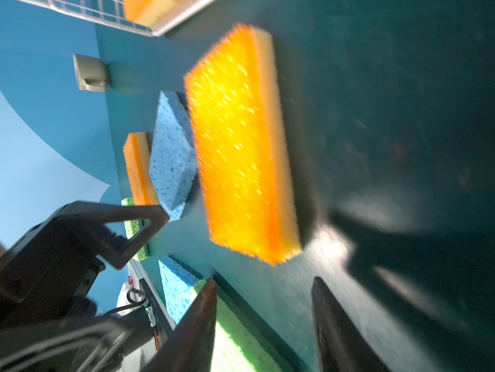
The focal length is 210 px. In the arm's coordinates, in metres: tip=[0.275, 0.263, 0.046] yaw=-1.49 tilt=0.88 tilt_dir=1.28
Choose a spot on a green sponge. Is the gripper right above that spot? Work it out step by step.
Green sponge: pixel (238, 352)
Where the gripper would land: (304, 257)
Gap right in the image ≈ -0.041 m
Gap up in the image ≈ -0.080 m
Image right, in the arm's axes = (cos(yaw), sin(yaw)) = (cos(-1.49), sin(-1.49)) = (0.081, -0.997)
Image up, in the arm's axes = (-sin(yaw), cos(yaw)) = (0.997, 0.081)
Move = gap right × image right + gap up × image up = -0.041 × (0.081, -0.997) + (-0.080) × (0.997, 0.081) = (-0.083, 0.034) m
Goal = tip + move = (0.275, 0.263) + (-0.083, 0.034) = (0.192, 0.297) m
Distance to move = √((-0.083)² + 0.034²) = 0.090 m
Lined up (within 0.02 m)? 0.090 ≥ 0.02, so no
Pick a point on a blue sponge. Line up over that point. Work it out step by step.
Blue sponge: pixel (172, 166)
Where the gripper would land: (304, 257)
Gap right in the image ≈ -0.152 m
Gap up in the image ≈ 0.032 m
Image right, in the arm's axes = (cos(yaw), sin(yaw)) = (cos(-1.49), sin(-1.49)) = (0.081, -0.997)
Image up, in the arm's axes = (-sin(yaw), cos(yaw)) = (0.997, 0.081)
Move = gap right × image right + gap up × image up = -0.152 × (0.081, -0.997) + 0.032 × (0.997, 0.081) = (0.020, 0.154) m
Goal = tip + move = (0.275, 0.263) + (0.020, 0.154) = (0.295, 0.417) m
Distance to move = √(0.020² + 0.154²) = 0.155 m
Lined up before the move (within 0.02 m)? 0.155 ≥ 0.02, so no
